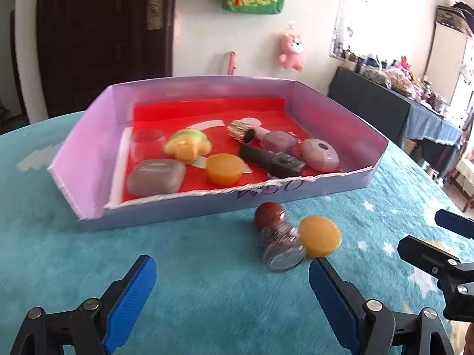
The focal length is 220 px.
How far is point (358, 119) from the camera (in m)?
0.229
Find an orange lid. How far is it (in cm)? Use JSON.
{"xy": [319, 236], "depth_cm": 15.6}
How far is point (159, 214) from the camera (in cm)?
15.8
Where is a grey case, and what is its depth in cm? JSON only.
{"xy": [156, 177], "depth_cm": 17.9}
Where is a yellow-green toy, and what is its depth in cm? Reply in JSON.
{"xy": [186, 144], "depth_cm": 20.7}
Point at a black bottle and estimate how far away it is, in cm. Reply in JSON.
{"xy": [272, 157], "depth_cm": 22.4}
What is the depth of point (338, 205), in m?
0.208
